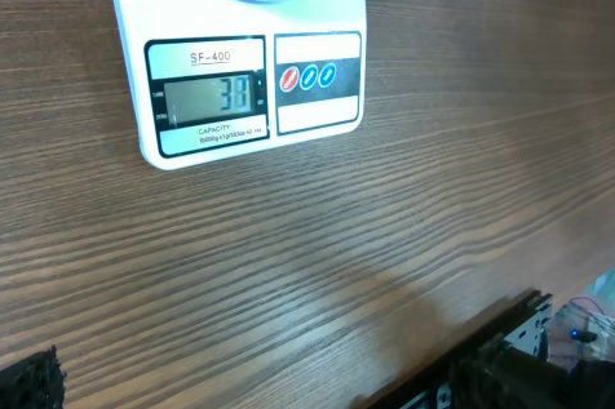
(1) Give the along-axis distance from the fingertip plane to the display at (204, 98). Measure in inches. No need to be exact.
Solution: Around 6in.
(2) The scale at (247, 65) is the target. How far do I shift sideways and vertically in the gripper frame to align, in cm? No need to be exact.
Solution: Left 1cm, up 5cm.
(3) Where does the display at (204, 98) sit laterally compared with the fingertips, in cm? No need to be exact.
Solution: Left 3cm.
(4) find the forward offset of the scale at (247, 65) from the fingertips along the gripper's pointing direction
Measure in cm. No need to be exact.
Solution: Around 16cm.
